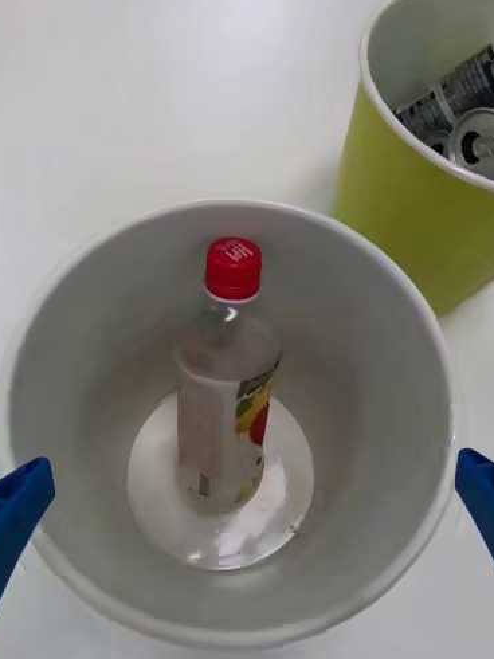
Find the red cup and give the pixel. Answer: I can't answer that: there isn't a red cup in the photo.
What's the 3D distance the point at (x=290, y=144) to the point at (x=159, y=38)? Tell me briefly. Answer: 9.1 in or so.
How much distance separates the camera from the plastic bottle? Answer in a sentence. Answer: Its depth is about 12.4 in.
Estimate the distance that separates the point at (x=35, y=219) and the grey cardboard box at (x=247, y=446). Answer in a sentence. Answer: I can't answer that: there isn't a grey cardboard box in the photo.
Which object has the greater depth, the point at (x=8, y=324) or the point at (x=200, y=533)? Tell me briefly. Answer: the point at (x=8, y=324)
